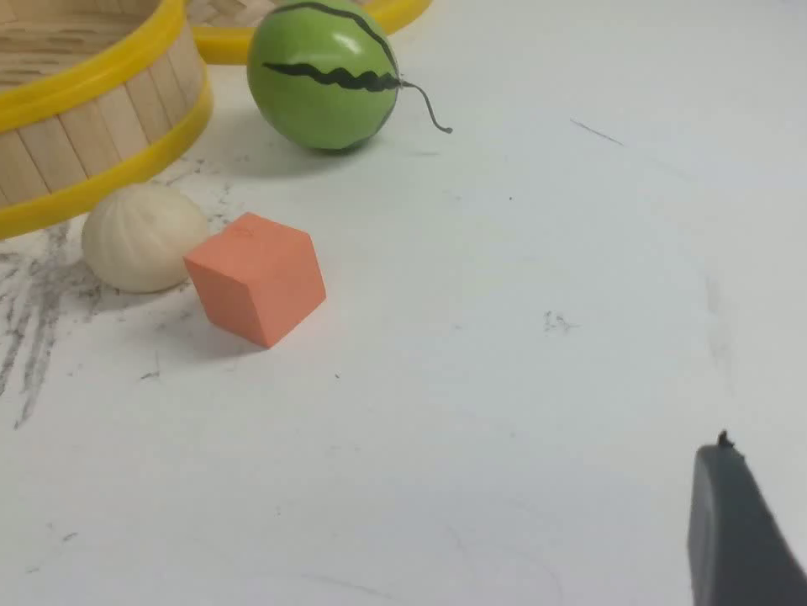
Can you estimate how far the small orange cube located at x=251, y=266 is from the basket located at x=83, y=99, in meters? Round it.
0.15 metres
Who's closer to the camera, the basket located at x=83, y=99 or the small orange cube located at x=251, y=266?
The small orange cube
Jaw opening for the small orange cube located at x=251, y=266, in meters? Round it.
0.05 metres
